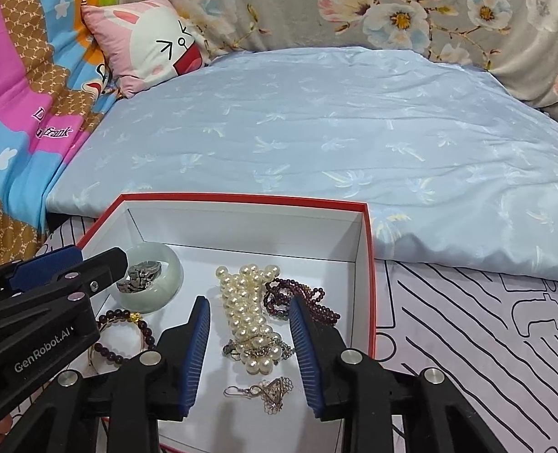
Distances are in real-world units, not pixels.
(1) Judging from the image, how far is the spot at pixel 119,309 from the spot at pixel 239,66? Use a full sentence.
Solution: A string stretched from the spot at pixel 119,309 to the spot at pixel 239,66 would measure 757 mm.
(2) Judging from the image, how far is the spot at pixel 275,17 from the spot at pixel 8,221? Use a full sentence.
Solution: A string stretched from the spot at pixel 275,17 to the spot at pixel 8,221 would measure 913 mm.
(3) Judging from the image, how far is the spot at pixel 43,303 from the spot at pixel 218,116? Use a full sentence.
Solution: A string stretched from the spot at pixel 43,303 to the spot at pixel 218,116 would measure 416 mm.
(4) Find the distance between the spot at pixel 239,66 and the camera. Use a full sentence.
Solution: The camera depth at the spot at pixel 239,66 is 735 mm.
